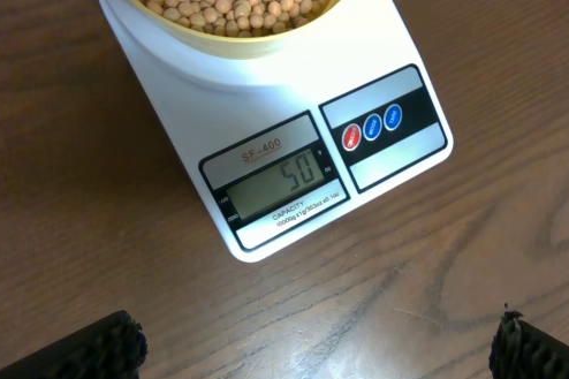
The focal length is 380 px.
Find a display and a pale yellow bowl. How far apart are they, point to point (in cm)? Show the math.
Display: at (270, 188), depth: about 20.4 cm
Pale yellow bowl: at (234, 47), depth: about 16.3 cm
Difference across the image: about 6.0 cm
Depth difference = 20.4 - 16.3 = 4.1 cm
Distance = sqrt(difference across the image^2 + depth difference^2) = sqrt(6.0^2 + 4.1^2) = 7.3 cm
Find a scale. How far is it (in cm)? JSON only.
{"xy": [305, 127], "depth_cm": 20.7}
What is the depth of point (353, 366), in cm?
22.6
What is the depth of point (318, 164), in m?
0.21
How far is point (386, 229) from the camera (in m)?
0.24
